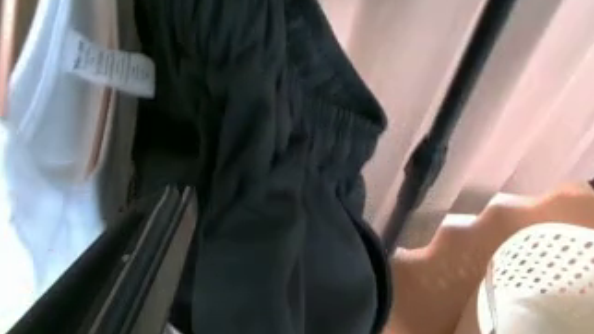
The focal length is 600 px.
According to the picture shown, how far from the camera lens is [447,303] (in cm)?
139.0

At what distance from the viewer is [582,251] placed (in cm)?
115.3

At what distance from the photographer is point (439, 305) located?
138.7 centimetres

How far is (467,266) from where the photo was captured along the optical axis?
1.454 meters

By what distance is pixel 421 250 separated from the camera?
4.861 ft

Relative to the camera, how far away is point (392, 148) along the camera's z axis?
980mm

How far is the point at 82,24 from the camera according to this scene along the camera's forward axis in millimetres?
291
